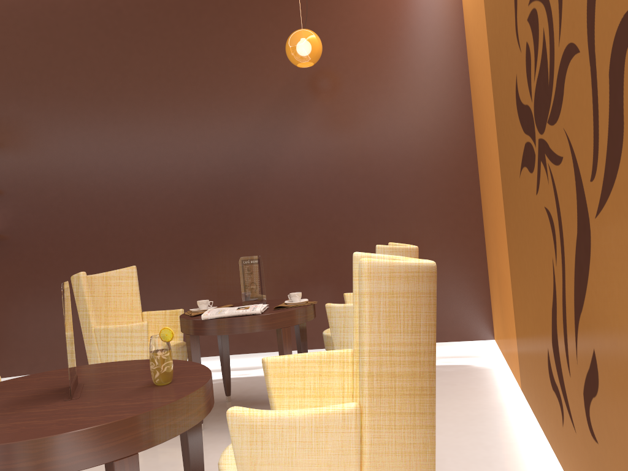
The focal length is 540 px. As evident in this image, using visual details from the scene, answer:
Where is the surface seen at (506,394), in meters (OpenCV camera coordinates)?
(1.22, 1.00, 3.44)

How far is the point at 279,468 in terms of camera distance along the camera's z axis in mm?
1275

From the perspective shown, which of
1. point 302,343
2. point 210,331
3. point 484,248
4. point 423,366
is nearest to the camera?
point 423,366

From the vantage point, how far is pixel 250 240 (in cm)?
502

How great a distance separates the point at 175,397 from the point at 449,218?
11.9ft

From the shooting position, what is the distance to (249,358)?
16.8ft

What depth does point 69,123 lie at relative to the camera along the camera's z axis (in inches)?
199

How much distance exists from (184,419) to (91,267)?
398cm

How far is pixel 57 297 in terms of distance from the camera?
5018mm

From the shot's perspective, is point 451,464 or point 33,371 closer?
point 451,464

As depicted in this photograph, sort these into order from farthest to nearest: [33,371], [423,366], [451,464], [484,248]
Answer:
[33,371]
[484,248]
[451,464]
[423,366]

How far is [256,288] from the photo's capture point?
3.56m

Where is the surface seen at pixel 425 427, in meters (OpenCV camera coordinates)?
(0.29, 0.50, 1.41)

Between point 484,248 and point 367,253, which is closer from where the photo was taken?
point 367,253

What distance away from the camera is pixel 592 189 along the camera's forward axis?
4.48 ft

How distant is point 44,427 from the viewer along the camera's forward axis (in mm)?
1311

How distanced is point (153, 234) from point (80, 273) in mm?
1783

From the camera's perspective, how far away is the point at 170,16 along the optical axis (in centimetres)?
509

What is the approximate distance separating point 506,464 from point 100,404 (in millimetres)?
1813

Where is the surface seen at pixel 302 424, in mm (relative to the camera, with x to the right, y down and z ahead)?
(-26, 436, 1257)

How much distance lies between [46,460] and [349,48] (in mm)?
4347

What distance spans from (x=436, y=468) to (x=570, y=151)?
62.5 inches

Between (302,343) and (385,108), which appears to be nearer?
(302,343)
